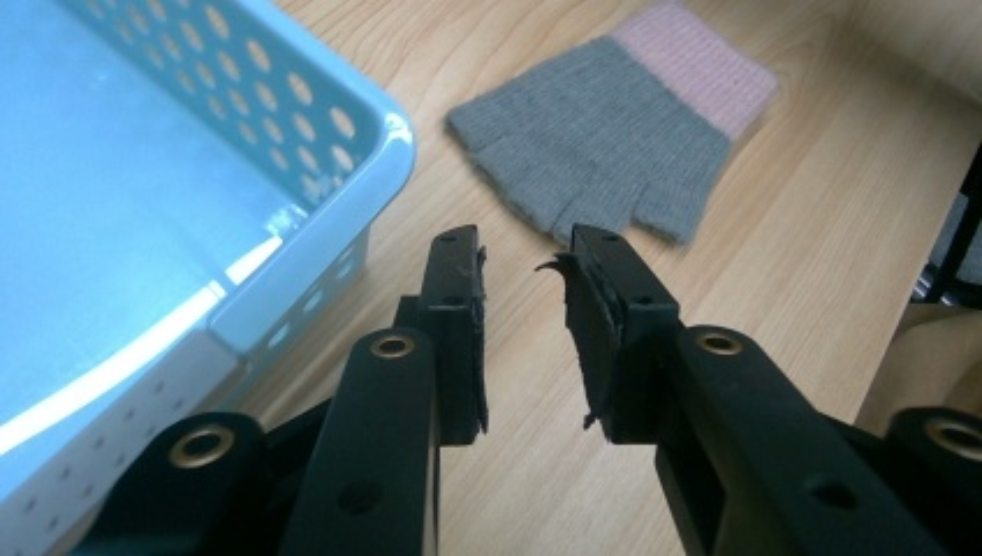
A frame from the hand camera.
Determine whether the grey cloth @ (598,154) is narrower than 5.9 in. (yes/no)
Answer: yes
The pink ribbed cuff — depth?
Answer: 10.8 in
